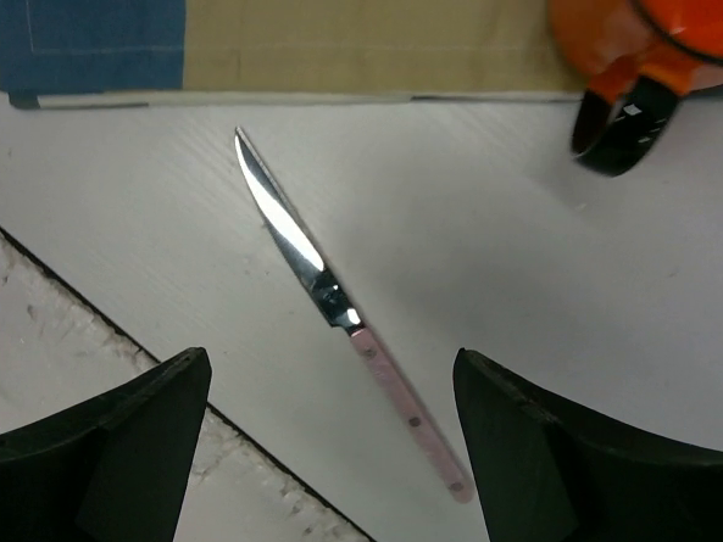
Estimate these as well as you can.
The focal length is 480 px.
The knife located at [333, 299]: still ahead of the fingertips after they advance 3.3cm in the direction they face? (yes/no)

yes

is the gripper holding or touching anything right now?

no, nothing

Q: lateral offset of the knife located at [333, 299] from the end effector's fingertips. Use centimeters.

right 0.2cm

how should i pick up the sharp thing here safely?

grip it by the handle and keep clear of the blade.

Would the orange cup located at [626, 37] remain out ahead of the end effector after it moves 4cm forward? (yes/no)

yes

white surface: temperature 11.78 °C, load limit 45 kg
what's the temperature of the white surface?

11.78 °C

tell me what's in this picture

a knife with a pink handle lies on a white surface between two dark gripper fingers, with a blue and tan cloth along the top and part of an orange mug in the corner.

